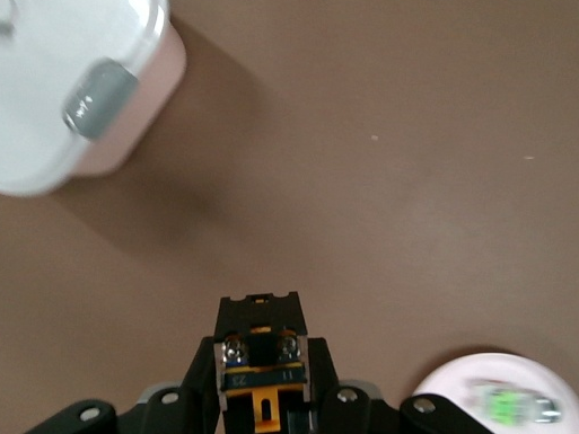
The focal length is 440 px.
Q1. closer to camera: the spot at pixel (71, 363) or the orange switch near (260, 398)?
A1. the orange switch near (260, 398)

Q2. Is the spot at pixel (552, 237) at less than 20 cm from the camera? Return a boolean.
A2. false

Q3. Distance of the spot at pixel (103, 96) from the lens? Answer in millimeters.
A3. roughly 355 mm

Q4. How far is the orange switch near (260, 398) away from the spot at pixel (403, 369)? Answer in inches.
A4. roughly 15.7 in

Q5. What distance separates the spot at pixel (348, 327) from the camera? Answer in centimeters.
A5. roughly 48.9 cm

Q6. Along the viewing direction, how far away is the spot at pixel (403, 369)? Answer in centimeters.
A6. roughly 48.5 cm

